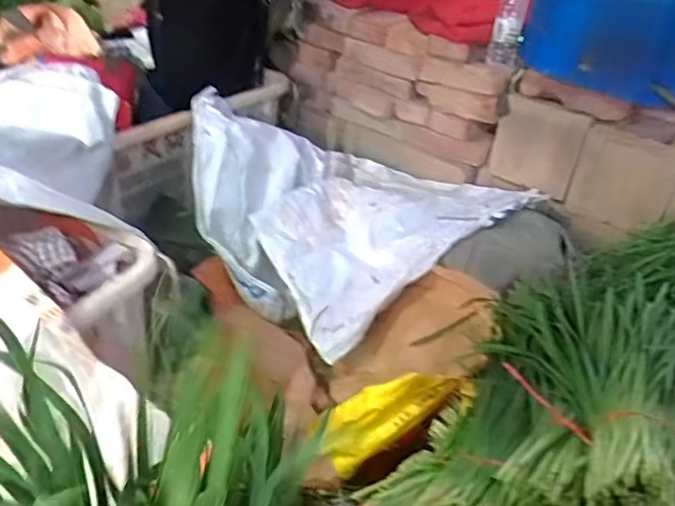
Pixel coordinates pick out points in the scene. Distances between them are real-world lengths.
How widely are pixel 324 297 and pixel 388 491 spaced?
18.59 inches

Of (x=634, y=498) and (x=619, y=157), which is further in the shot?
(x=619, y=157)

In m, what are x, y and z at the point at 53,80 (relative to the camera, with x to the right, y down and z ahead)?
(-0.575, -0.350, 1.236)

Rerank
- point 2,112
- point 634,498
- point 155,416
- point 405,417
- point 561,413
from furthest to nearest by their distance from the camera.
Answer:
point 2,112
point 405,417
point 155,416
point 561,413
point 634,498

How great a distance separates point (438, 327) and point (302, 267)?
11.50 inches

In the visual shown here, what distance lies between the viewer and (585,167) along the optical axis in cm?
130.1

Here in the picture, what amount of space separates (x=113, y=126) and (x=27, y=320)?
2.062 feet

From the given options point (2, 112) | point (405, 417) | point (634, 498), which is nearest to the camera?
point (634, 498)

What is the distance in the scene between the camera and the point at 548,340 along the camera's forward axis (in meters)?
0.768

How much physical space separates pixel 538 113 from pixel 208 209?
2.454 feet

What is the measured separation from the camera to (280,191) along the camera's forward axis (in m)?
1.346

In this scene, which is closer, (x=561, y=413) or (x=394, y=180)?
(x=561, y=413)

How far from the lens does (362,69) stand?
5.440ft

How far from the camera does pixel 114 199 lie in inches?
53.10

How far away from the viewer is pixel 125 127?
1.315m

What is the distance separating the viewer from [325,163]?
1.568 m

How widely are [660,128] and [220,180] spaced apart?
93.6cm

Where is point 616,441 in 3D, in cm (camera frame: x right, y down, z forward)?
(25.9, 17.4, 56.5)

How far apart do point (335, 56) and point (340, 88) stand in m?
0.087

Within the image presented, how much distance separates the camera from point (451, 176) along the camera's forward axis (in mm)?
1569

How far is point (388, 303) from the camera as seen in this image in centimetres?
119.1

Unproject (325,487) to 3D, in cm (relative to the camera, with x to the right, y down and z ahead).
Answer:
(-1.9, 36.4, 94.7)

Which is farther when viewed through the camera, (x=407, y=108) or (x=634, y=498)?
(x=407, y=108)
